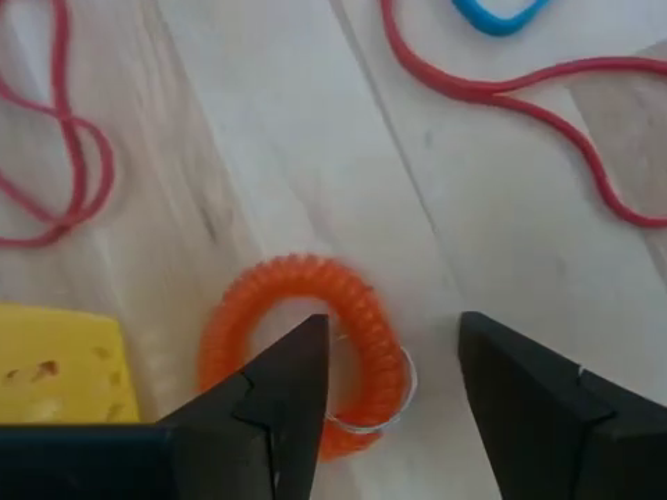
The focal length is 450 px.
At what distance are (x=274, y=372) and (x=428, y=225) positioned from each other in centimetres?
5.7

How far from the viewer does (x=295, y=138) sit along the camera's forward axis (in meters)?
0.120

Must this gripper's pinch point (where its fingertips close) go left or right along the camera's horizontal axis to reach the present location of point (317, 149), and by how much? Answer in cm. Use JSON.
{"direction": "left", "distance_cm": 2.0}

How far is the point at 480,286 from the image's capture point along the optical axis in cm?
10.8

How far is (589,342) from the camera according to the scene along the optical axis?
0.336 ft

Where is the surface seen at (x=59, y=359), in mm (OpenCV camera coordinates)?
(-57, 23, 96)

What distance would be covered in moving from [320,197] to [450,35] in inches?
2.08

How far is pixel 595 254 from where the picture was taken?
0.103 meters

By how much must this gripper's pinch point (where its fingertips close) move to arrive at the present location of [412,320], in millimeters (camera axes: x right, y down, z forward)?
(3, -3, 3)

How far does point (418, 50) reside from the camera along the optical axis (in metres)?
0.114

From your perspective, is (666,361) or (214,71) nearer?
(666,361)

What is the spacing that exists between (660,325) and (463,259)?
48 millimetres

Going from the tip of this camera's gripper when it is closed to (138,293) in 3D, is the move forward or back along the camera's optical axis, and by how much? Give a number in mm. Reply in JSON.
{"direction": "forward", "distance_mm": 18}

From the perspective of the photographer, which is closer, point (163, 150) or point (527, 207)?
point (527, 207)

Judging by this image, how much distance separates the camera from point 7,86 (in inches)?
5.48

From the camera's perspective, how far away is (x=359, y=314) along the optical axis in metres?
0.110

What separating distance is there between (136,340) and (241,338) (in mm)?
31

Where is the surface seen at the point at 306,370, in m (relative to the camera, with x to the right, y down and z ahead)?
(-0.004, 0.020, 0.076)

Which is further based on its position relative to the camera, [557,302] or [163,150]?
[163,150]

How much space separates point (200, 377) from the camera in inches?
4.69

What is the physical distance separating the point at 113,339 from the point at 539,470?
0.105m

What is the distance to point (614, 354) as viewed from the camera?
0.332 feet

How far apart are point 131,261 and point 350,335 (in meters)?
0.065

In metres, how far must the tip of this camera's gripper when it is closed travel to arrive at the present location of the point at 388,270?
0.016

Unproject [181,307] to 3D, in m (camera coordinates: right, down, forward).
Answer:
(-0.041, 0.016, 0.124)
